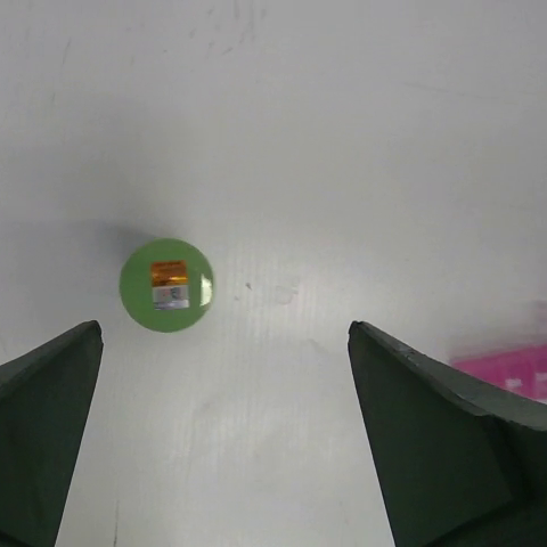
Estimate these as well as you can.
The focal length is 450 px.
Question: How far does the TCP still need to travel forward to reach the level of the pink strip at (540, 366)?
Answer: 9.6 centimeters

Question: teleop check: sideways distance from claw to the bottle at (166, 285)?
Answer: left: 3.0 centimeters

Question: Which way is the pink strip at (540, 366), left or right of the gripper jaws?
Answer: right

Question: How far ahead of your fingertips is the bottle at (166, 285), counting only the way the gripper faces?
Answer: 6.1 centimeters

